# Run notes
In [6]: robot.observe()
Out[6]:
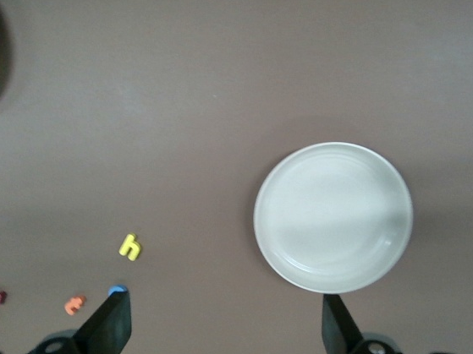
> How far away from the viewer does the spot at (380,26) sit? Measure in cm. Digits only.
39.3
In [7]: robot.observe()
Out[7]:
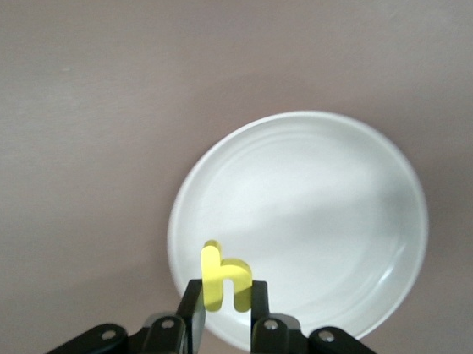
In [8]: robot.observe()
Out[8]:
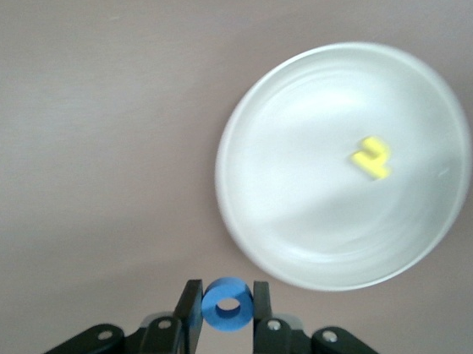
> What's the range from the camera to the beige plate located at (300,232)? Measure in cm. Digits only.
28.5
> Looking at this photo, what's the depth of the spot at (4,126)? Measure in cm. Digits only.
28.1
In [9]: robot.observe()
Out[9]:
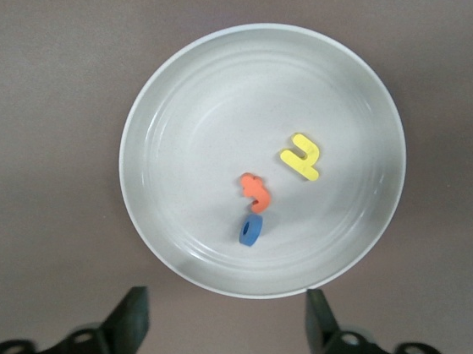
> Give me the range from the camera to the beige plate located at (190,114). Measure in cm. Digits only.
23.2
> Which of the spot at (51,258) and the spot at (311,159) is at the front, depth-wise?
spot at (311,159)
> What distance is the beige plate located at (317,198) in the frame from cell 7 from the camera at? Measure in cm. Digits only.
26.1
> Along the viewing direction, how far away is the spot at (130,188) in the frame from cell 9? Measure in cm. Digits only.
23.2
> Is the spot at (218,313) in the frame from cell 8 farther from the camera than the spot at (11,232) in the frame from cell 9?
No.
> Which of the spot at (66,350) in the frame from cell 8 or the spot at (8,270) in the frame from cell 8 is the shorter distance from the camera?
spot at (66,350) in the frame from cell 8
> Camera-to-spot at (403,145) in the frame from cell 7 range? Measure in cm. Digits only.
26.0
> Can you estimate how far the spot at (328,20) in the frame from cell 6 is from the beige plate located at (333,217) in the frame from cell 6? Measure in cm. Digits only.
24.8
